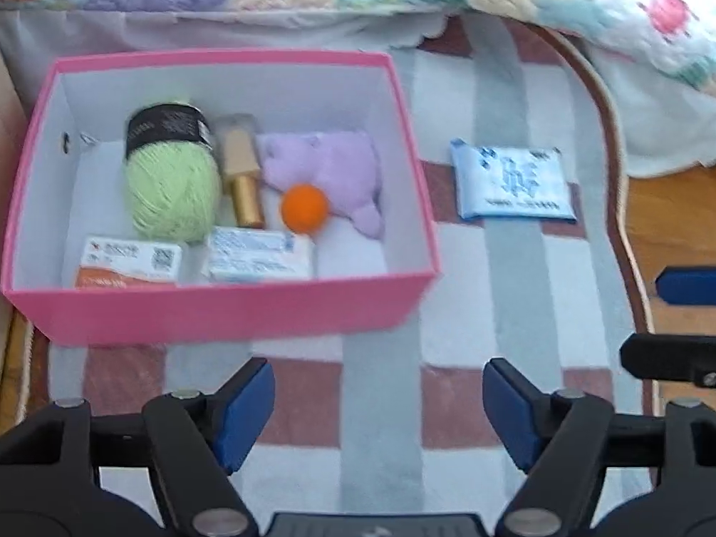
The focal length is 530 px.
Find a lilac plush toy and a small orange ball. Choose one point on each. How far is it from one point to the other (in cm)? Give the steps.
Lilac plush toy: pixel (332, 165), depth ≈ 44.8 cm
Small orange ball: pixel (305, 208), depth ≈ 42.2 cm
Offset in the image plane ≈ 4.3 cm
Depth offset = 44.8 − 42.2 = 2.6 cm
Distance = √(offset in the image plane² + depth offset²) = √(4.3² + 2.6²) = 5.0 cm
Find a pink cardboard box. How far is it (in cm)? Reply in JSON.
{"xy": [225, 313], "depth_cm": 34.5}
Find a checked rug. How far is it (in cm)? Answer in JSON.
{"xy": [389, 376], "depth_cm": 41.3}
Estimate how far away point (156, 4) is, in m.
0.389
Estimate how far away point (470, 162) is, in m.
0.507
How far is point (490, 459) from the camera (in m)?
0.397
